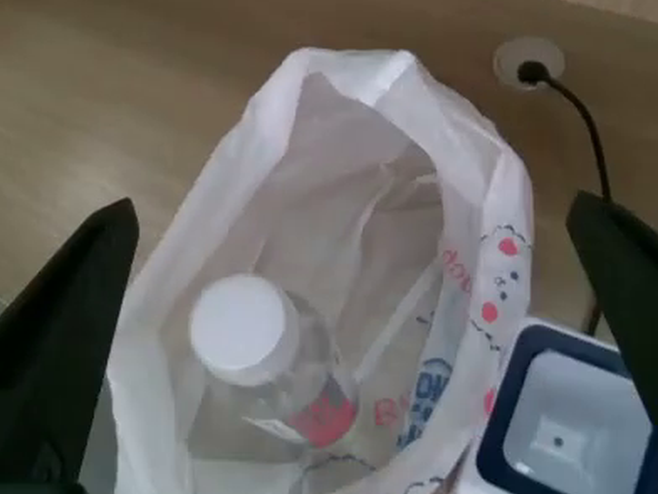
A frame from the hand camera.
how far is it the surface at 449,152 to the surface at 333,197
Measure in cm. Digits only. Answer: 13.9
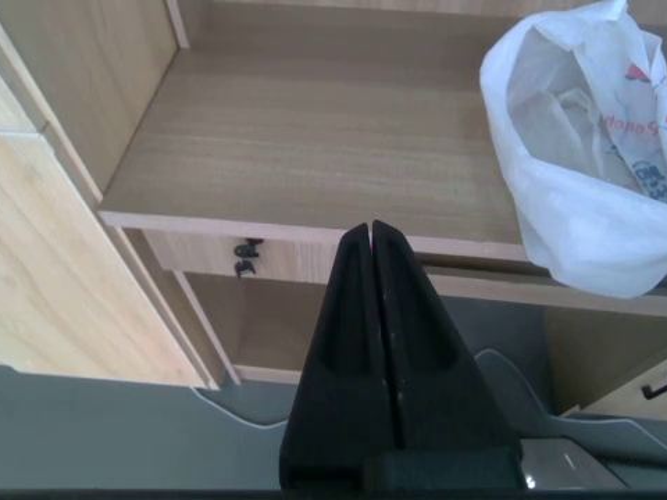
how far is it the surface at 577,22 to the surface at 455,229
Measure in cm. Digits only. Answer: 19.6
